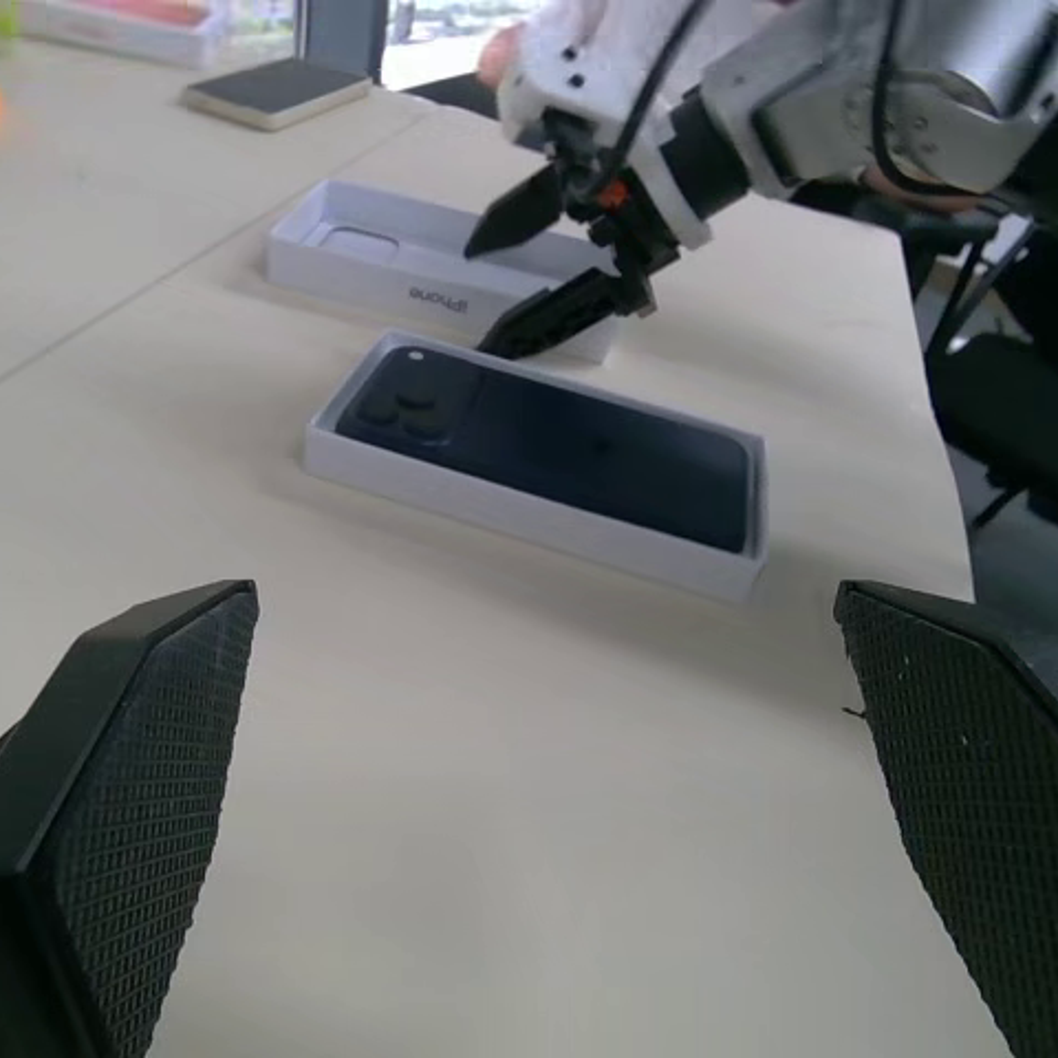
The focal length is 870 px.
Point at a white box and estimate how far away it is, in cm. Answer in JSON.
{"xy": [682, 563], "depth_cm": 29.8}
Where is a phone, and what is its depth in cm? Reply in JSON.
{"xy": [272, 98], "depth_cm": 60.8}
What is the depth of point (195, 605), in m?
0.088
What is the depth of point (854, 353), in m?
0.469
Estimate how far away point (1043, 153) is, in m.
0.290
